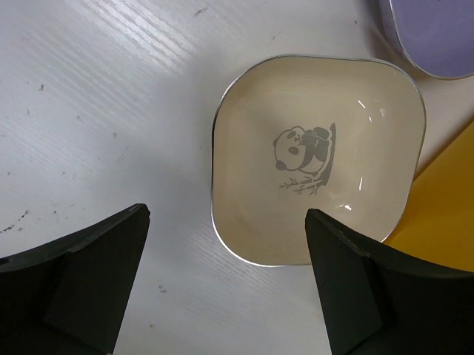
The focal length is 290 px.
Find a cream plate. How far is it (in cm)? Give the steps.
Position in the image: (321, 133)
Opposite edges: (213, 160), (417, 160)
Apparent size = 417 − 213 = 204 px
Actual size ≈ 14.3 cm
Distance from the camera = focal length × actual size / apparent size = 290 × 14.3 / 204 = 20.3 cm
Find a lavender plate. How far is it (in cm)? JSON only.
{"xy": [430, 31], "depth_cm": 20.4}
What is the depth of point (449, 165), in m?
0.210
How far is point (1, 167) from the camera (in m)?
0.191
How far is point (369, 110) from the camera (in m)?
0.217
